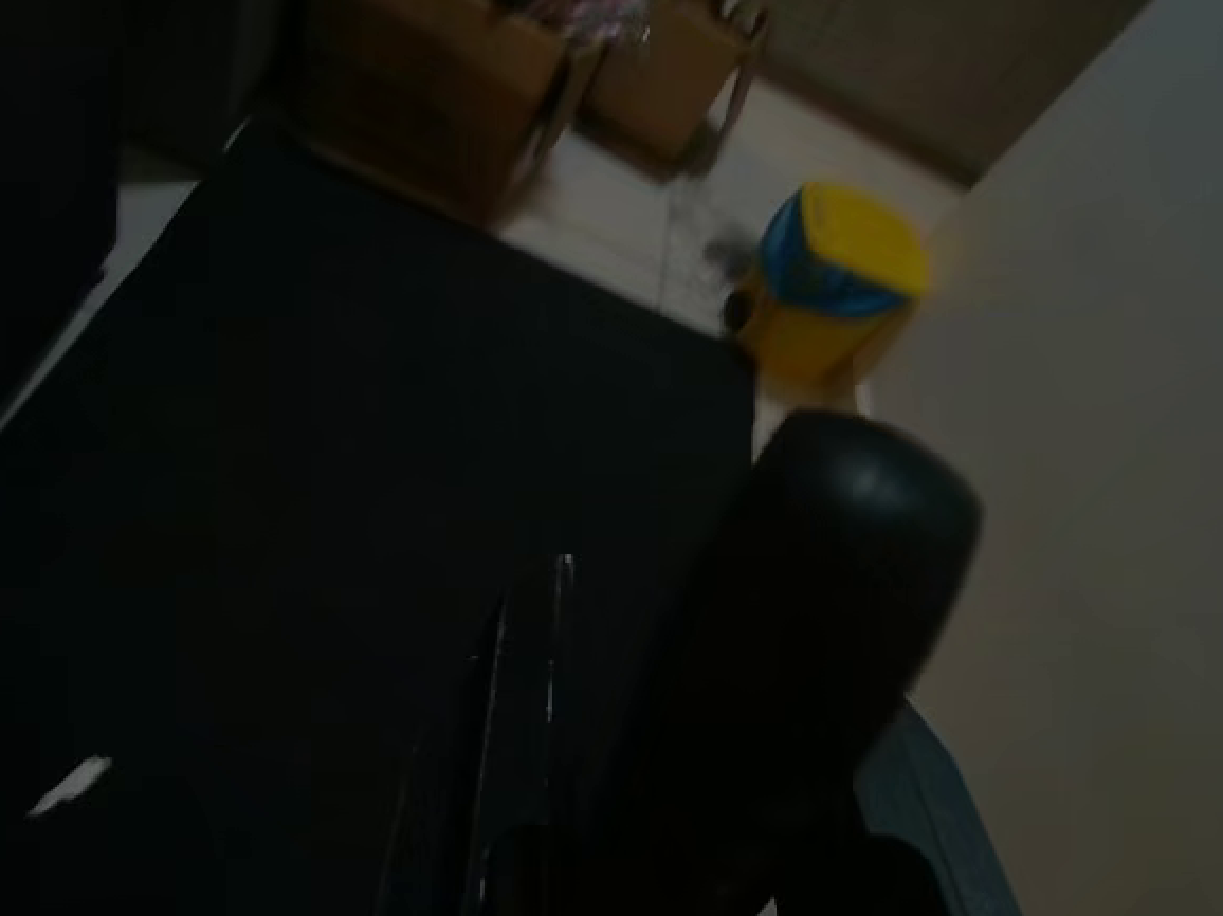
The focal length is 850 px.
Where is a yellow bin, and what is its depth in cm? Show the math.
Pixel: (838, 276)
Edge pixels: (761, 242), (889, 336)
Apparent size = sqrt((889 - 761)^2 + (336 - 242)^2) = 159 px
Physical size: about 23.9 cm
Distance = focal length * physical size / apparent size = 850 * 23.9 / 159 = 127.8 cm
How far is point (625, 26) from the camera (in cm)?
115.4
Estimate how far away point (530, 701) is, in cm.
7.6
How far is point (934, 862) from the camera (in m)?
0.066
